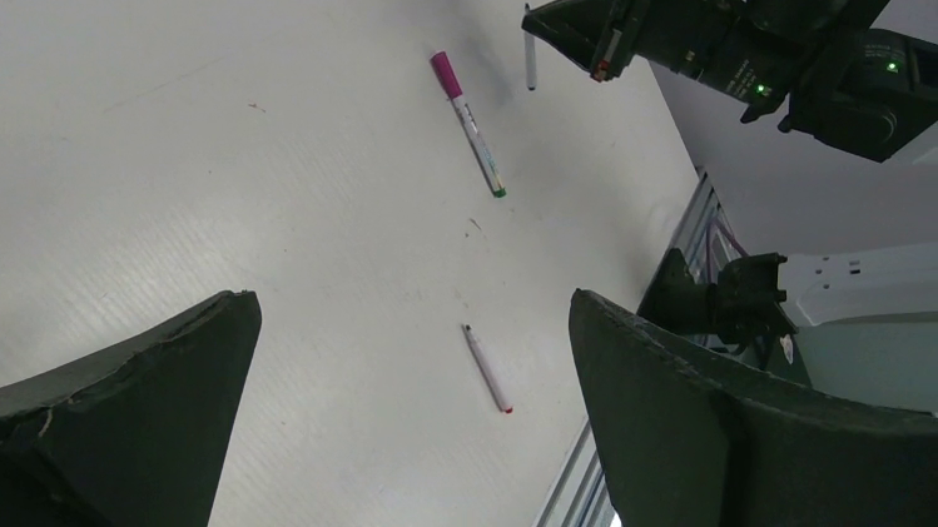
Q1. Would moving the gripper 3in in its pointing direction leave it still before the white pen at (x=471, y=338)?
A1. yes

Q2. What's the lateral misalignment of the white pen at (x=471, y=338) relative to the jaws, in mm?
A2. right by 48

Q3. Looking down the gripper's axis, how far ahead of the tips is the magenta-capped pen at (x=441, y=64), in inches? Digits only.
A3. 13.1

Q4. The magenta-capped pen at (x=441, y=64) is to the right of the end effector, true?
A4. yes

